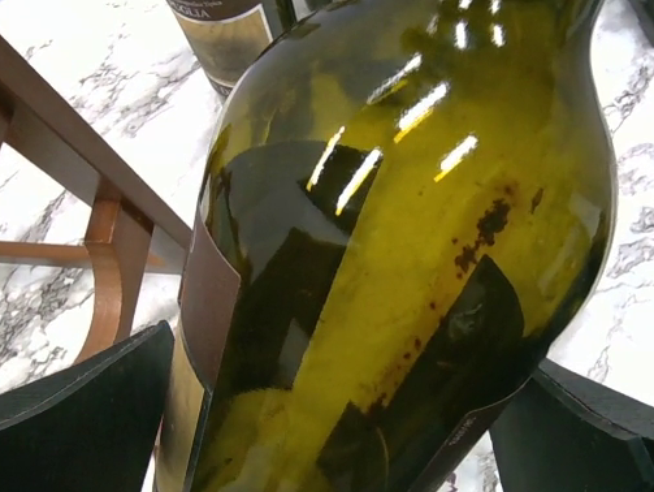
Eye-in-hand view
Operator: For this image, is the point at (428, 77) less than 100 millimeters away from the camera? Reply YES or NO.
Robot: YES
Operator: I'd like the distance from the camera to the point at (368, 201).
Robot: 70 millimeters
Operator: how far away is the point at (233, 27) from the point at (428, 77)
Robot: 267 millimeters
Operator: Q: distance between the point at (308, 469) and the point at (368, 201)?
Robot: 50 millimeters
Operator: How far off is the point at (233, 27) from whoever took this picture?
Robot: 306 millimeters
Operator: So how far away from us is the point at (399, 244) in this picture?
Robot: 70 millimeters
